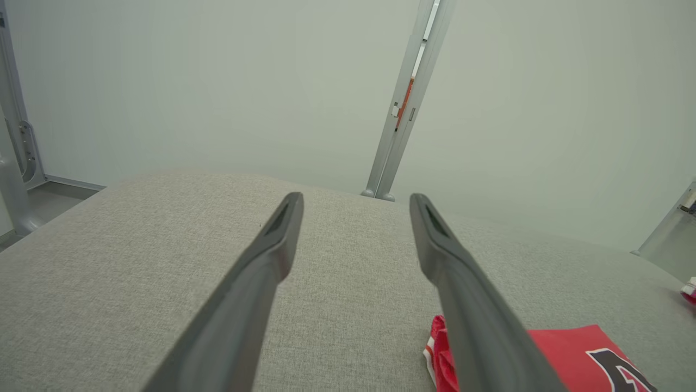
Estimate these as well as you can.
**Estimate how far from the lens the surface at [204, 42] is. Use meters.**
About 0.64 m from the camera.

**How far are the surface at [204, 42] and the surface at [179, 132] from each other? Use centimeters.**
About 25 cm apart.

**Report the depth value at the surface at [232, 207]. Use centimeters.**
Estimated at 36 cm.

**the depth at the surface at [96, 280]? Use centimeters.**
The camera is 22 cm from the surface at [96, 280].

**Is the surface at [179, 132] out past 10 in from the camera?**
yes

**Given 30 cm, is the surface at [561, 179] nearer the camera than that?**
no

